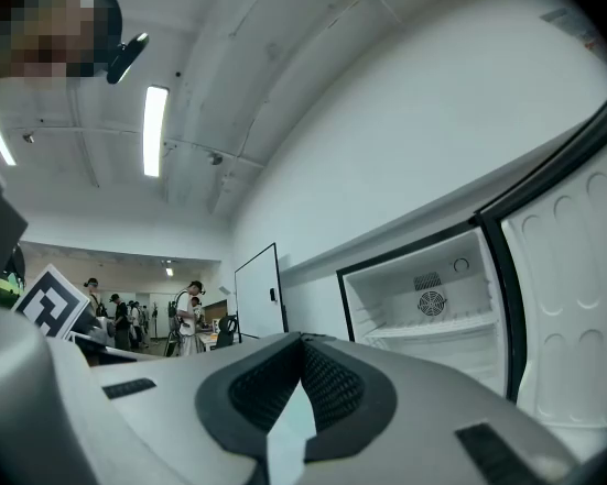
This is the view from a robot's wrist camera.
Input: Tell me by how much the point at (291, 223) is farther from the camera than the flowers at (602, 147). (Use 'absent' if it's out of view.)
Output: absent
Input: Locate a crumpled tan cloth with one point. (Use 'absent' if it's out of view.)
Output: absent
